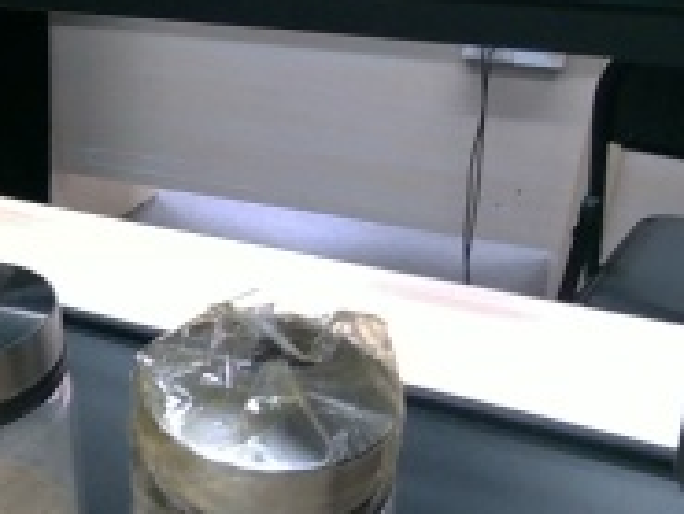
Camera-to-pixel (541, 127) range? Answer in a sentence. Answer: Looking through the camera, pixel (541, 127) is about 1.68 m away.
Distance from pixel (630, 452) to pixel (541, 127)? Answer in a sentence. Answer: The vector from pixel (541, 127) to pixel (630, 452) has a length of 1.36 m.
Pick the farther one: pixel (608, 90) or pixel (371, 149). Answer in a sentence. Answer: Of pixel (608, 90) and pixel (371, 149), the one sitting further away is pixel (371, 149).
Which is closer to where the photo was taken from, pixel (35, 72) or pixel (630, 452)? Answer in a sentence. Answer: In this photo, of pixel (35, 72) and pixel (630, 452), the one closer to the camera is pixel (630, 452).
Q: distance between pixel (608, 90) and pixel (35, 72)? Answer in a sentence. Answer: Pixel (35, 72) lies at a distance from pixel (608, 90) of about 1.09 m.
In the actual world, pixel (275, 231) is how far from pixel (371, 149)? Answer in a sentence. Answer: The real-world distance between pixel (275, 231) and pixel (371, 149) is approximately 0.28 m.
